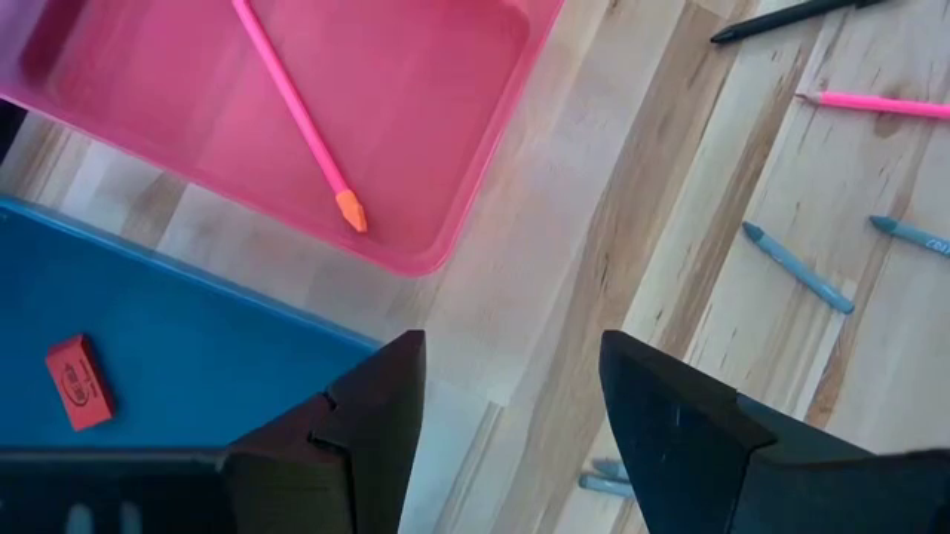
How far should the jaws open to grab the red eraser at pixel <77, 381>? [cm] 2.5 cm
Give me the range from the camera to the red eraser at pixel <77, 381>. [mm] 260 mm
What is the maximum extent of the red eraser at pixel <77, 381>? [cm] 5.0 cm
